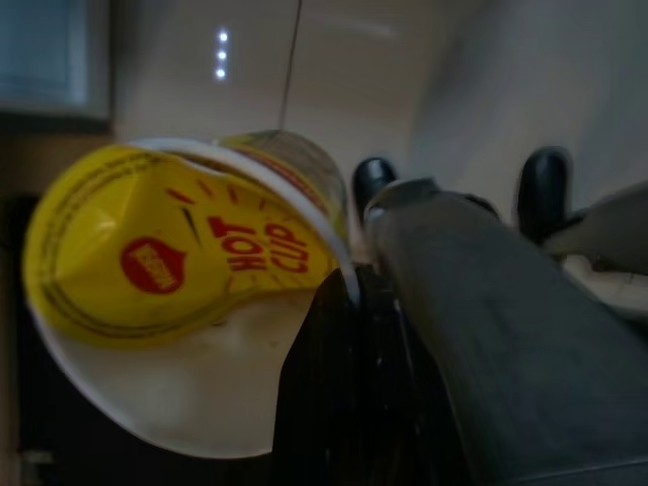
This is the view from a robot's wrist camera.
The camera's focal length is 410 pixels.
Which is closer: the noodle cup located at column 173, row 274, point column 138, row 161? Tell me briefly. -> Point column 138, row 161, it seems.
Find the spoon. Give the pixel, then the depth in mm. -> I can't see the spoon here.
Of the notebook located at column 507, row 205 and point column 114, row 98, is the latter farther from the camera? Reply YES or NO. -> This image doesn't seem to have a notebook in it.
